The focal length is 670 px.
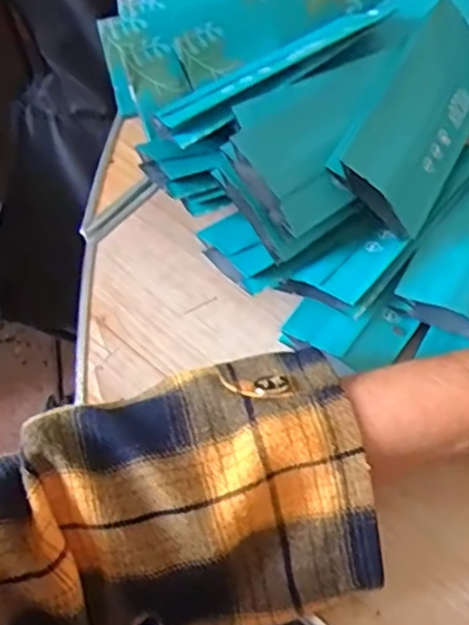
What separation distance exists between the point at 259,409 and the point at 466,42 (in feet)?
0.809

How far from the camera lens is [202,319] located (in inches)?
13.94

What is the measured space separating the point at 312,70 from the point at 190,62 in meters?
0.075

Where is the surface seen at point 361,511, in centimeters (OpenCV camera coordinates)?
(4.8, 7.5, 25.0)

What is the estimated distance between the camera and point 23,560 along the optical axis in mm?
235

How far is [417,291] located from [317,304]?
1.91 inches

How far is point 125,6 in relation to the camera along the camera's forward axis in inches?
16.31

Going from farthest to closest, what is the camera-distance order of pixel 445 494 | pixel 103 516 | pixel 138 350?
pixel 138 350 > pixel 445 494 > pixel 103 516

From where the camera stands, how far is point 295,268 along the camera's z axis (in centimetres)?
34.0

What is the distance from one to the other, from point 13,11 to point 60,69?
0.283 feet

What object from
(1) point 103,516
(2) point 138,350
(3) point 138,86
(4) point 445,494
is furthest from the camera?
(3) point 138,86

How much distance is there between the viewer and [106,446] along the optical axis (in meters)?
0.258

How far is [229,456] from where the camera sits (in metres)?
0.252

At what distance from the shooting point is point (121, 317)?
1.169 ft

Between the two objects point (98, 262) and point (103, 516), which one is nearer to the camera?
point (103, 516)

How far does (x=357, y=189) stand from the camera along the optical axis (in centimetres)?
32.4

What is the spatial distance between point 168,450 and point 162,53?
0.822 feet

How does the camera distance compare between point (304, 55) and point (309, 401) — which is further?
point (304, 55)

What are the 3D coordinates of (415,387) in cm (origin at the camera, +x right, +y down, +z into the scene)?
(6.8, 2.9, 25.3)

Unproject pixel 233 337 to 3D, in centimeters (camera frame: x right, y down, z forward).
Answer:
(0.0, 1.4, 35.4)

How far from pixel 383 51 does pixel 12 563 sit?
0.965 ft

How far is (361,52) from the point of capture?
35.3cm

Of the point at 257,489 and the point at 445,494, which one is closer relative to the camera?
the point at 257,489
